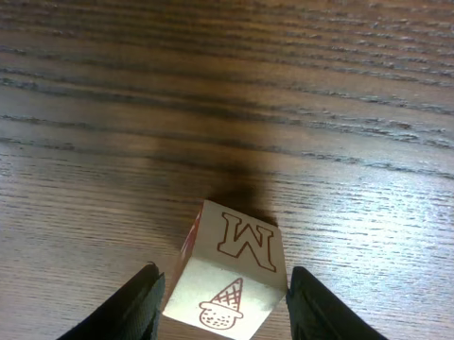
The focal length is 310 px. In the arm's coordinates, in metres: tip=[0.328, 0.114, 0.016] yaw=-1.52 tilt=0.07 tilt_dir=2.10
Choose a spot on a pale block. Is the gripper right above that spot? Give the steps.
Pale block: pixel (229, 289)
Going straight down, the gripper lands at: (222, 281)
Offset right in the image ≈ 0.002 m
Offset up in the image ≈ 0.003 m
Image right, in the arm's axes = (cos(yaw), sin(yaw)) = (cos(-1.52), sin(-1.52)) = (0.051, -0.999)
Image up, in the arm's axes = (-sin(yaw), cos(yaw)) = (0.999, 0.051)
Move = offset right × image right + offset up × image up = 0.002 × (0.051, -0.999) + 0.003 × (0.999, 0.051) = (0.003, -0.002) m
New position = tip + move = (0.328, 0.114) + (0.003, -0.002) = (0.331, 0.112) m
Length of the move = √(0.003² + (-0.002)²) = 0.004 m
Lined up (within 0.02 m)? 0.004 < 0.02, so yes
